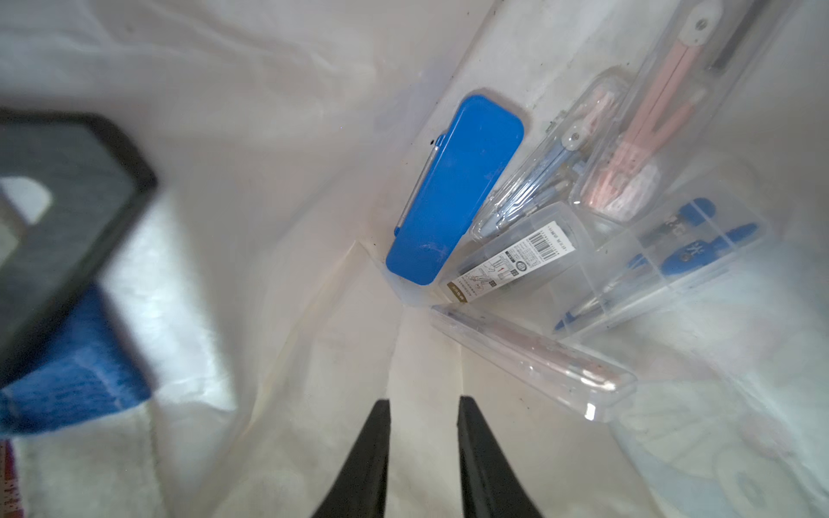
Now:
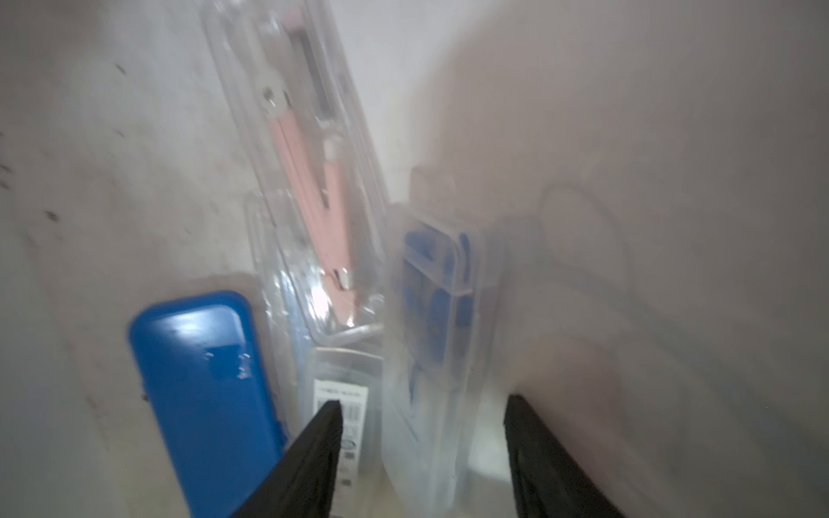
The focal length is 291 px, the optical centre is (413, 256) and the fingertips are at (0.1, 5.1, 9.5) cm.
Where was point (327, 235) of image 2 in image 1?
[637, 147]
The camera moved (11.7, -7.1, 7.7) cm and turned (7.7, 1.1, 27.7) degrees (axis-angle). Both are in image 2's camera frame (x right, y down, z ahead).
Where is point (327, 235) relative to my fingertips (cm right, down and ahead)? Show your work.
In image 1: (637, 147)
Lens distortion: small
Corrected for the turn = (637, 147) rotated by (-7.7, -1.1, -27.7) degrees = (554, 107)
Disparity in x = 554 - 327 = 227 px
Pixels from centre = 554 - 413 = 141 px
Depth = (focal length * move right - pixels from centre * move ahead) / disparity = (291 * 11.7 - 141 * 7.7) / 227 = (3404.7 - 1085.7) / 227 = 2319 / 227 = 10.2 cm
Right of the camera = (x - centre x) * depth / focal length = (327 - 413) * 10.2 / 291 = -3.0 cm
Down from the camera = (y - centre y) * depth / focal length = (235 - 256) * 10.2 / 291 = -0.7 cm
From the fingertips = (right, down, depth) - fingertips = (-3.0, -0.7, 10.2) - (0.1, 5.1, 9.5) = (-3.1, -5.8, 0.7) cm
If I closed now, would that point be between the fingertips? no
